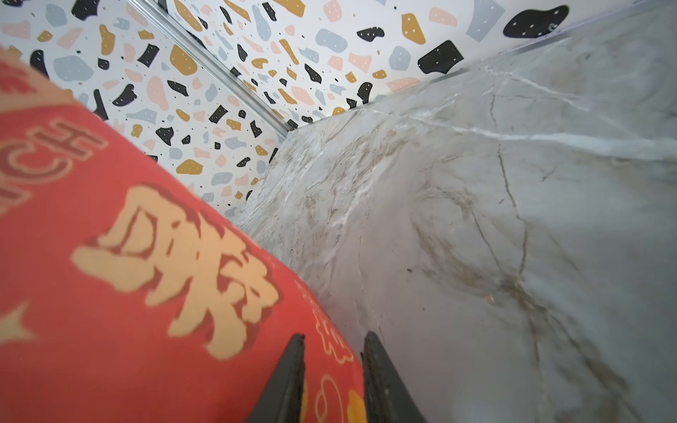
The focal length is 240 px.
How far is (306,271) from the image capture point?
0.958 feet

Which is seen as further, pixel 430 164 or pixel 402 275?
pixel 430 164

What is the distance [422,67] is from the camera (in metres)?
0.331

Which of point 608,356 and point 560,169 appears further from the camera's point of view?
point 560,169

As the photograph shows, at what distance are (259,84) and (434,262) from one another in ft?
2.041

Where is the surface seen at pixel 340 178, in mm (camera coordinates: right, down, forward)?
(10, -44, 351)

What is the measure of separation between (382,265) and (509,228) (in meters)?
0.098

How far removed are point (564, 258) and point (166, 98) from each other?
0.783m

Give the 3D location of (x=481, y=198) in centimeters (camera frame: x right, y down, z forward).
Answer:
(11.1, -0.8, 17.7)

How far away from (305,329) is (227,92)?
71.6cm

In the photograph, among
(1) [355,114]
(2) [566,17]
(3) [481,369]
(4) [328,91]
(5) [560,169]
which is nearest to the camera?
(3) [481,369]

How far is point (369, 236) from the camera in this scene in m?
0.243

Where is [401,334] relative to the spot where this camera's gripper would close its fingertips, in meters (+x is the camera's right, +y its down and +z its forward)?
(0.048, 0.032, 0.074)

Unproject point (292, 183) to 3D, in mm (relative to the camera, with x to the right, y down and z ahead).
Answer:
(-81, -50, 477)

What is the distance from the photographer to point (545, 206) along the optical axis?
5.71 inches

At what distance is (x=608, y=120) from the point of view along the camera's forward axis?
144 mm

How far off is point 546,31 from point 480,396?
11.92 inches

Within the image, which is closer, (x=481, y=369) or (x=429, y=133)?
(x=481, y=369)

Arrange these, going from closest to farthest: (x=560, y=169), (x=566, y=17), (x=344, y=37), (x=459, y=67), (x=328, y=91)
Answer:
(x=560, y=169)
(x=566, y=17)
(x=459, y=67)
(x=344, y=37)
(x=328, y=91)

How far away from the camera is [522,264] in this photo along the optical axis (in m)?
0.139

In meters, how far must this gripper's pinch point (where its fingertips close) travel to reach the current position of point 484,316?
0.099

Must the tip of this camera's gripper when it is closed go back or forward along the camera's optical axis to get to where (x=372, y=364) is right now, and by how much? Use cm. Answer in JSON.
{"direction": "back", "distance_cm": 1.9}

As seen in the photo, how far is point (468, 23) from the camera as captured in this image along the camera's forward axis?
259 mm

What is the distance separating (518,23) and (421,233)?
224 millimetres

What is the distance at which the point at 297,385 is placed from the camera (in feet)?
0.257

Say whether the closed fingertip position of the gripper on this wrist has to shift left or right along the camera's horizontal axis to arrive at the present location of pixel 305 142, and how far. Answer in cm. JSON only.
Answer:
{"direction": "left", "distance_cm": 6.4}

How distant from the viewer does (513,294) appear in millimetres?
135
